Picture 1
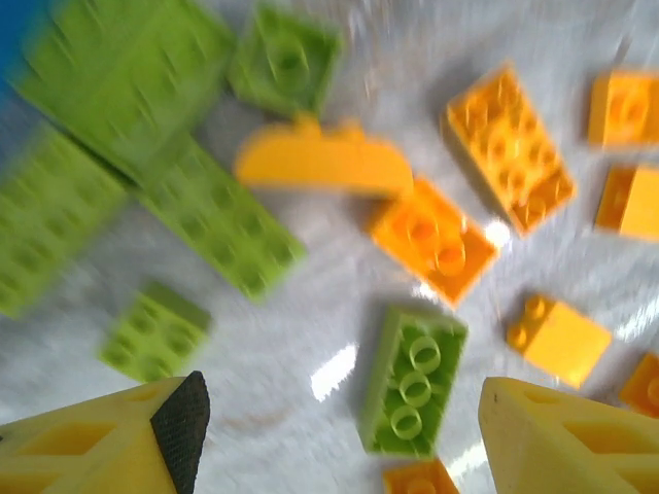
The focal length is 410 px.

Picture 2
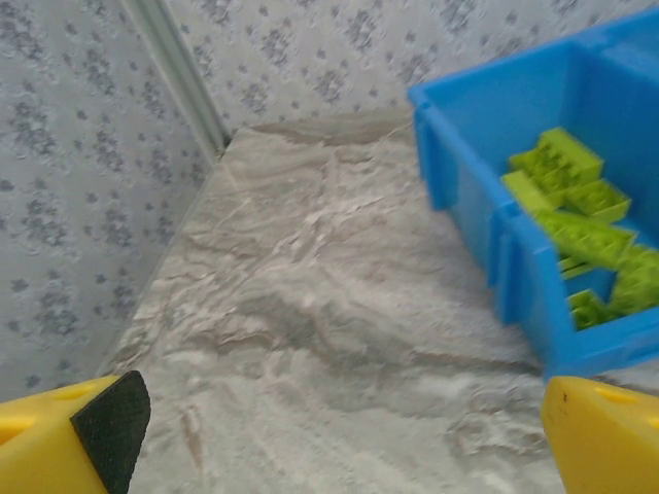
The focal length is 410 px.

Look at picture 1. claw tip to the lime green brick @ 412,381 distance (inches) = 4
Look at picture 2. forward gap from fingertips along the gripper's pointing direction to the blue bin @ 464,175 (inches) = 8
